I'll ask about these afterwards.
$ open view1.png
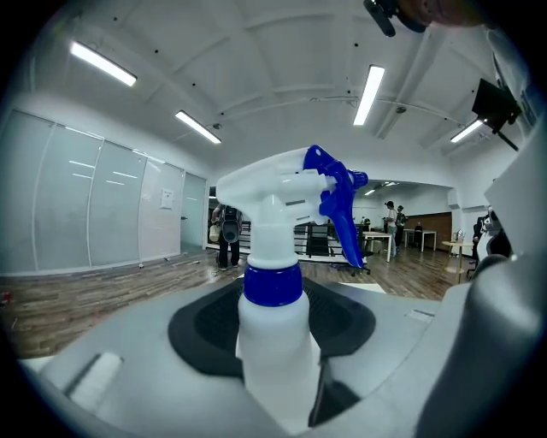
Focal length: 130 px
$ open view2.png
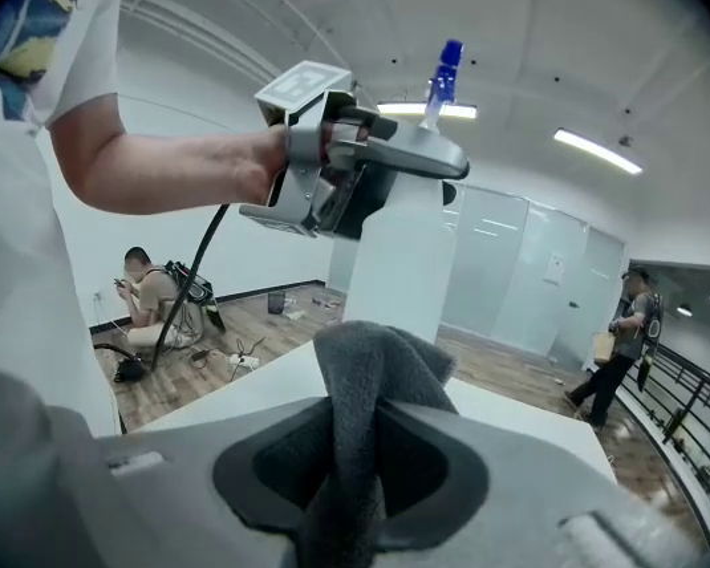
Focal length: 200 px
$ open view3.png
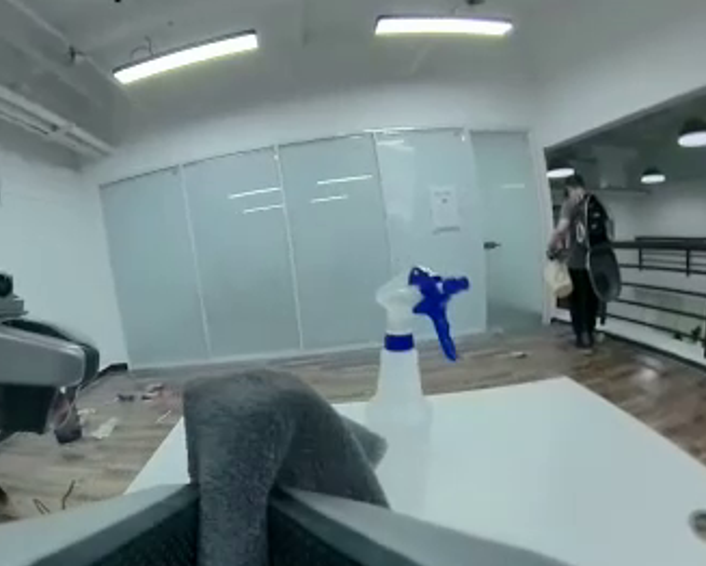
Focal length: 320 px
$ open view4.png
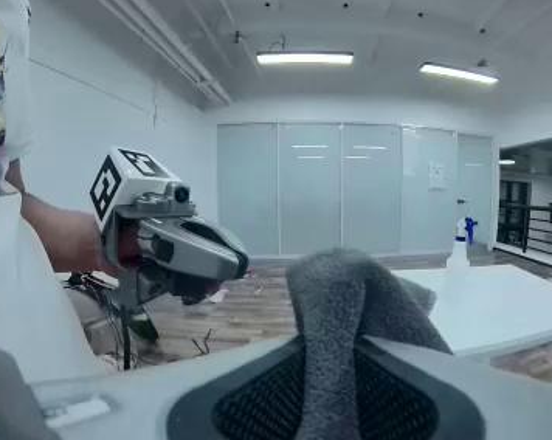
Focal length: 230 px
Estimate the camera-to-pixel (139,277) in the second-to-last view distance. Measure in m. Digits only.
3.22
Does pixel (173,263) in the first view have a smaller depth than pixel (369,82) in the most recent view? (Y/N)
Y
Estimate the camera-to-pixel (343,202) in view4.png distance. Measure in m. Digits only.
3.86
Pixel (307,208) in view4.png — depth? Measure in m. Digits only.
3.96
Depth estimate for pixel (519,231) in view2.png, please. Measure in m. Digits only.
2.62
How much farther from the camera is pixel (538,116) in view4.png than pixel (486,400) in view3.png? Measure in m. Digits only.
1.47
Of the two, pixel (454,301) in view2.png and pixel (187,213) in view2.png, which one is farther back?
pixel (454,301) in view2.png
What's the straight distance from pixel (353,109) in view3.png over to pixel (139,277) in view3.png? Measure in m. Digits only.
3.14
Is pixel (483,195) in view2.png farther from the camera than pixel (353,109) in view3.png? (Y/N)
N
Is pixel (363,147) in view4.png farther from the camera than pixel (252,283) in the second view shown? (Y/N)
Y
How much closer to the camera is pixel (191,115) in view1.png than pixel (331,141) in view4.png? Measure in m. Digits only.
1.33
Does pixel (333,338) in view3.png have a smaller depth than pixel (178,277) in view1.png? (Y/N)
N
